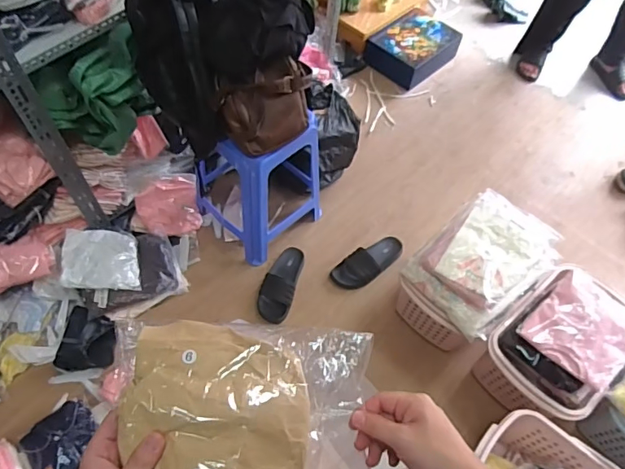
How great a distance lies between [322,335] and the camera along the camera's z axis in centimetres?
41.6

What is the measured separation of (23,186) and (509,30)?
7.285 feet

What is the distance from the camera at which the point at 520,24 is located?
2448 millimetres

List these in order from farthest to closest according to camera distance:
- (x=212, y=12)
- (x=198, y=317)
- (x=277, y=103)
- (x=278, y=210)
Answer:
(x=278, y=210) → (x=198, y=317) → (x=277, y=103) → (x=212, y=12)

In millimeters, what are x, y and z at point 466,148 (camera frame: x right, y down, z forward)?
(608, -330, 2013)

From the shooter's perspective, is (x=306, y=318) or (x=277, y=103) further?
(x=306, y=318)

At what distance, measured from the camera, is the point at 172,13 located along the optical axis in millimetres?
1194

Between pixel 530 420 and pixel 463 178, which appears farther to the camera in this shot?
pixel 463 178

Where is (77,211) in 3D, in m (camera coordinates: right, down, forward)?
(-0.765, -0.069, 1.506)

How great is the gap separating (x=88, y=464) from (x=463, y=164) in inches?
72.00

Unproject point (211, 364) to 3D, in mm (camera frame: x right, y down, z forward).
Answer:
(-86, 110, 383)

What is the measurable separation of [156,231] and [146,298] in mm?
240

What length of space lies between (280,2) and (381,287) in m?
0.897

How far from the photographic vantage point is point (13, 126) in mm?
1315

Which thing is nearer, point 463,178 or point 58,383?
point 58,383

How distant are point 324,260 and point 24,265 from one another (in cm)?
96.1

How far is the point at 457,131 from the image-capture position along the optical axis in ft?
6.763

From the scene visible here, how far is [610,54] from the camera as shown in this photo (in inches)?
87.62

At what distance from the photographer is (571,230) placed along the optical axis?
181.2 centimetres

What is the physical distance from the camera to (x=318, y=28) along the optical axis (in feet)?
6.847

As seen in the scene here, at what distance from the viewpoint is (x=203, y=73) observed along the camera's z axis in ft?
4.042

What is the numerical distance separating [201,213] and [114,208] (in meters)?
0.296

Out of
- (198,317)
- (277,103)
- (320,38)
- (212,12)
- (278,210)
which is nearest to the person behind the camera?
(212,12)
